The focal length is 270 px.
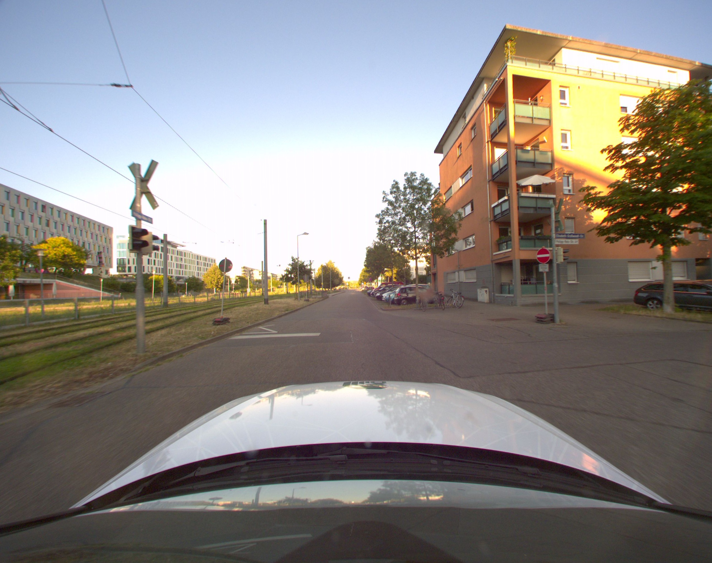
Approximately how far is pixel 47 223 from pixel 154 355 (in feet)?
364

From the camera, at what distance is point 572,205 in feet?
55.3

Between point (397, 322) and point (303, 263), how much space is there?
73.9 feet

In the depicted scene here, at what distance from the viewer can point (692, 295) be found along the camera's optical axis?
38.5ft

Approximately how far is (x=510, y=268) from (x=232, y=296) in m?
32.7

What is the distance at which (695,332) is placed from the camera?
814cm

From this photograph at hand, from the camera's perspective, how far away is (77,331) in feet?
33.5

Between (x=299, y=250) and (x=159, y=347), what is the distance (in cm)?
2258

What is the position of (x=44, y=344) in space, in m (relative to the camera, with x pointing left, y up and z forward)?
(9.20, -1.85, 7.74)

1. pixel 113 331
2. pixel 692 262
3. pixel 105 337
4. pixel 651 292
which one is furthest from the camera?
pixel 692 262

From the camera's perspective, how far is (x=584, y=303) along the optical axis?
16397 mm

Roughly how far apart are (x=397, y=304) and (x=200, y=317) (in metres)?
14.1

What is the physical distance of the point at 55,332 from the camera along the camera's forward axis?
10.2 metres

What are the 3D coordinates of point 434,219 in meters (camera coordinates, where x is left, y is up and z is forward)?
(-4.52, 3.64, 16.29)

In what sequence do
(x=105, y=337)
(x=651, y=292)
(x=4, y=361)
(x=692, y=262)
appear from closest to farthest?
(x=4, y=361)
(x=105, y=337)
(x=651, y=292)
(x=692, y=262)

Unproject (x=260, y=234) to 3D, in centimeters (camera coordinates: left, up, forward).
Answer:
(906, 406, 2398)

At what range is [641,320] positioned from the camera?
10.2 meters

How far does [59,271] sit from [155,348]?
81.1 m

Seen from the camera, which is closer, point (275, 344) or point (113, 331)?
point (275, 344)

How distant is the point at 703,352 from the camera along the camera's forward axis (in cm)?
574

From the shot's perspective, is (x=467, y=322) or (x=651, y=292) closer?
(x=467, y=322)

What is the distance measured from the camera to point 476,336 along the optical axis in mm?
8156

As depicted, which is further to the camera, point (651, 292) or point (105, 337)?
point (651, 292)
